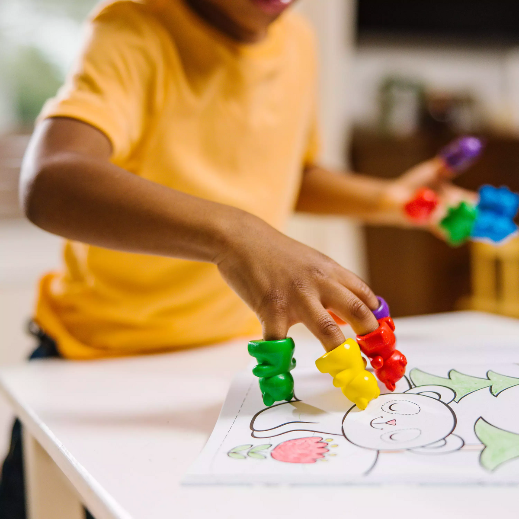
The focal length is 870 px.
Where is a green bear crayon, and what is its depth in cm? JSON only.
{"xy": [274, 368], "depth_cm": 46.7}
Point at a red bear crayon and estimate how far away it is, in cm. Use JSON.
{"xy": [384, 353], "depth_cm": 47.8}
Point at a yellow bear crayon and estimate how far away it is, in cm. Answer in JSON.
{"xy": [350, 373], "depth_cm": 45.8}
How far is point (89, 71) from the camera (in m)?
0.59
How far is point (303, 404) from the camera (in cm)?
48.6
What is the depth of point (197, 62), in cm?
67.2
